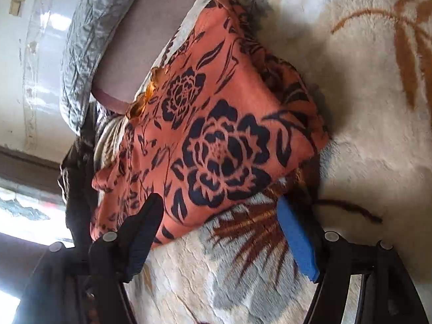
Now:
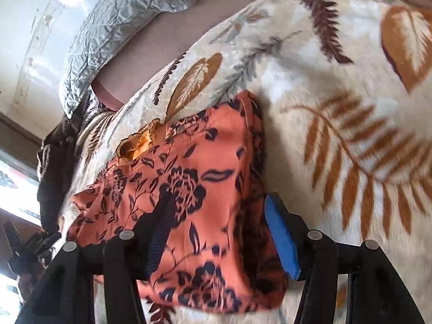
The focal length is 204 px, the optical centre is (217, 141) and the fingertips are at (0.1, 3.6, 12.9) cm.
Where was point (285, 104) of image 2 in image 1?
[336, 17]
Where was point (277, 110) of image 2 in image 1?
[325, 31]
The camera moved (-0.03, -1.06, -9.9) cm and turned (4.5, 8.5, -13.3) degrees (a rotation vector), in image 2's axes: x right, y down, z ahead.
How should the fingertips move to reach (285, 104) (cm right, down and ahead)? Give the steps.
Match in image 1: (336, 17)
Lens distortion: too large to triangulate
Depth by eye: about 20.3 cm
Right of the camera: about 7.1 cm
Down from the camera: about -3.9 cm
From the fingertips = (right, down, depth) - fingertips = (7.1, -3.9, 20.3) - (0.1, 3.6, 12.9) = (7.0, -7.5, 7.4) cm
Between the fingers? no
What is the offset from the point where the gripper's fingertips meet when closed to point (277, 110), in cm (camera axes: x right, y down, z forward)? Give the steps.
Match in image 1: (325, 31)
Lens distortion: too large to triangulate
Depth by eye: about 21.3 cm
Right of the camera: about 6.5 cm
Down from the camera: about -3.4 cm
From the fingertips = (right, down, depth) - fingertips = (6.5, -3.4, 21.3) - (0.1, 3.6, 12.9) = (6.4, -7.0, 8.4) cm
Between the fingers? no
